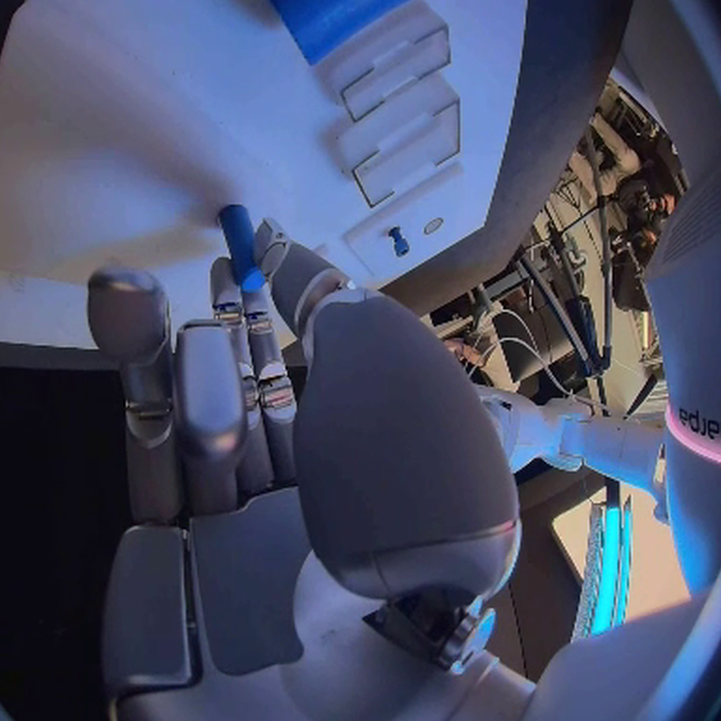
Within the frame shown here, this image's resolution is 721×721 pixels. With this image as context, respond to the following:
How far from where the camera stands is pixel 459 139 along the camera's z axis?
12.3 centimetres

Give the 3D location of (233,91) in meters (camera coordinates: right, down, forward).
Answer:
(-0.048, -0.089, 0.069)

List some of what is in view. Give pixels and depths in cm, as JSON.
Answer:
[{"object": "peg", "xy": [239, 246], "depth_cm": 10.9}, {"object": "board", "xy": [119, 134], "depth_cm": 5.2}]

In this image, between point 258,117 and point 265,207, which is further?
point 265,207

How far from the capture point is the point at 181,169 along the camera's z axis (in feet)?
0.280

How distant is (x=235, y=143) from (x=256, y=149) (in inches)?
0.45

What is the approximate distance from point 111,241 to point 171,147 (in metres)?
0.063

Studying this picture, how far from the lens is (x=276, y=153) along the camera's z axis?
0.108 meters

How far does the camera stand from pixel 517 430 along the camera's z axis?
35.2cm

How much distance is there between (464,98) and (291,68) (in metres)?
0.110

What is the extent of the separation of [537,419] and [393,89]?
1.526 feet

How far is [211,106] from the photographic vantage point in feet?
0.227

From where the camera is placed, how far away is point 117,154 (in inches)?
2.28

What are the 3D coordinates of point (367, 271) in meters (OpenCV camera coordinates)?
(0.009, -0.080, 0.277)

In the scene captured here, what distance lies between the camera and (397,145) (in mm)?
118

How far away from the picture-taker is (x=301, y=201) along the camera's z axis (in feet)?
0.484
